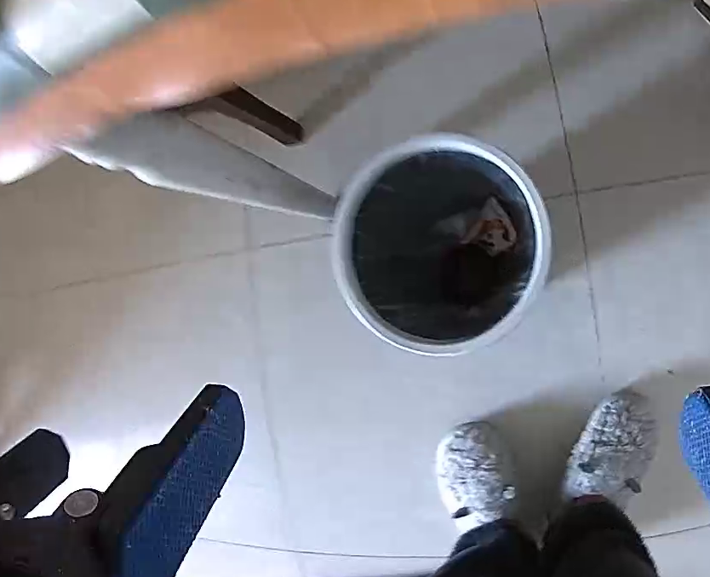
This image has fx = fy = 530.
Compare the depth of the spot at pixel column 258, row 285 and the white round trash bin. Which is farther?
the spot at pixel column 258, row 285
